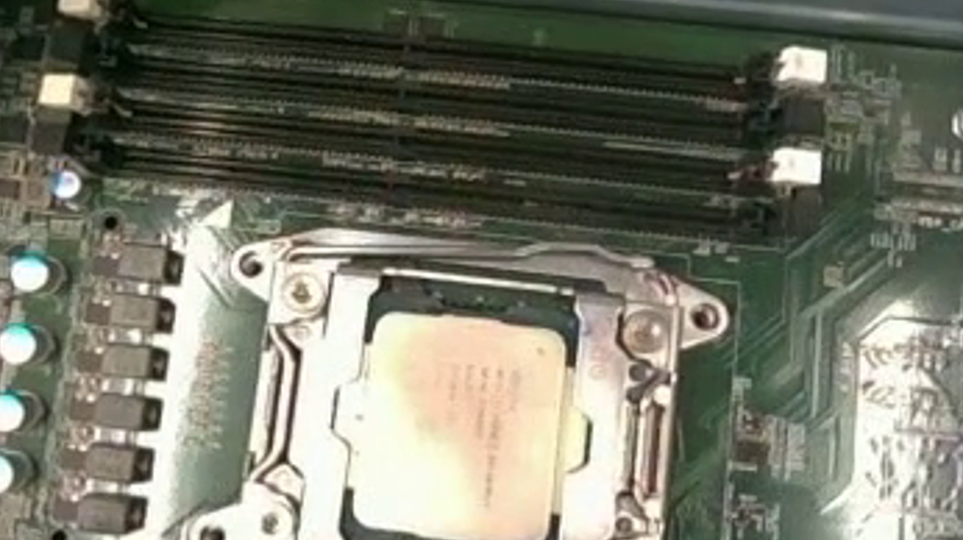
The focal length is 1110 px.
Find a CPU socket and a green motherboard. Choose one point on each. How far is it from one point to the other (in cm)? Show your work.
CPU socket: pixel (468, 399), depth ≈ 22.0 cm
Green motherboard: pixel (928, 491), depth ≈ 22.0 cm
Difference across the image ≈ 9.4 cm
Depth difference = 22.0 - 22.0 = 0.0 cm
Straight-line distance = √(difference across the image² + depth difference²) = √(9.4² + 0.0²) = 9.4 cm
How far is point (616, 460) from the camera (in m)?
0.217
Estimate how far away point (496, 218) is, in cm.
23.4
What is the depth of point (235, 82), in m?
0.242
